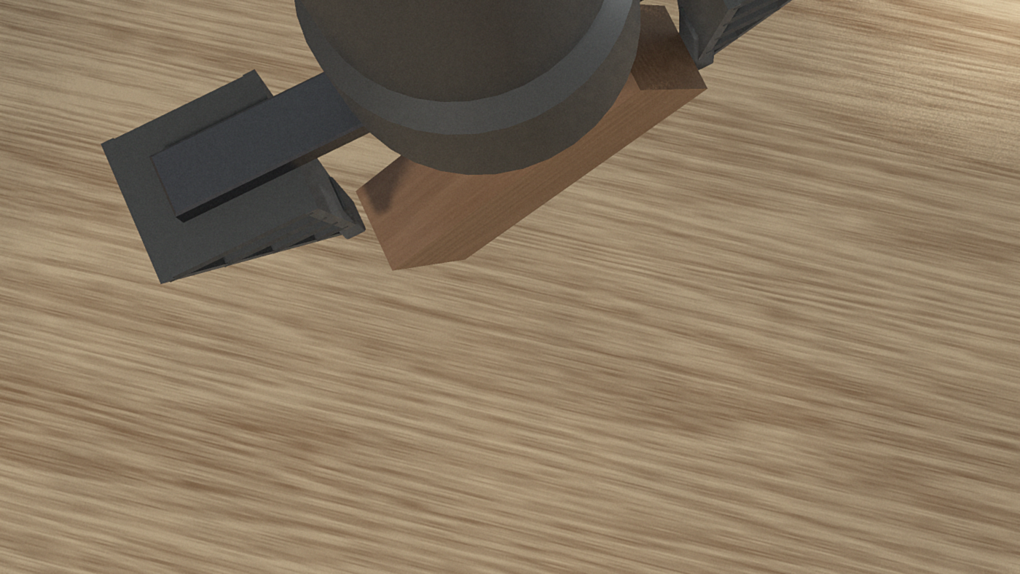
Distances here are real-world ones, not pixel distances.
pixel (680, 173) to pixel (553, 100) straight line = 43.2 centimetres
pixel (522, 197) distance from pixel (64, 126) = 38.6 centimetres
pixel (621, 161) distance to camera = 68.9 centimetres
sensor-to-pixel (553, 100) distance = 25.9 centimetres
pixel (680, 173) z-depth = 68.5 centimetres
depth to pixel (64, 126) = 70.1 centimetres
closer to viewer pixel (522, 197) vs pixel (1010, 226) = Pixel (522, 197)
